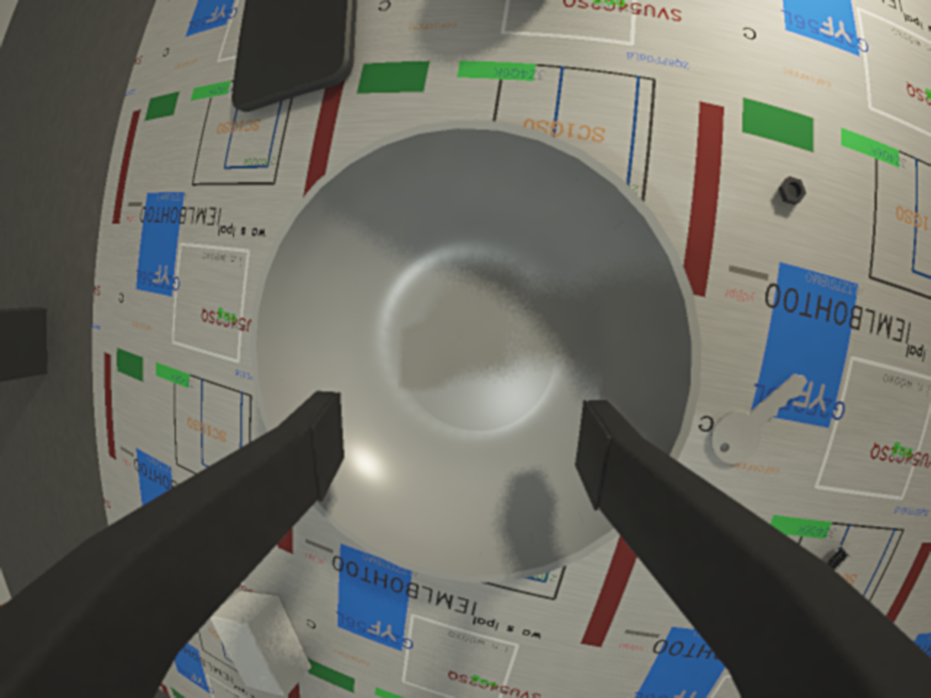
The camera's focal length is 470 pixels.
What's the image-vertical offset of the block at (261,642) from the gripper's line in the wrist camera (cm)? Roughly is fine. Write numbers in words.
down fifteen centimetres
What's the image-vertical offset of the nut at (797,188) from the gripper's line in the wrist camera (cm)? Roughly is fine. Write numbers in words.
up eight centimetres
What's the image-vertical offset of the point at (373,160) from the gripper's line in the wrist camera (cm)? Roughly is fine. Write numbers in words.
up eight centimetres
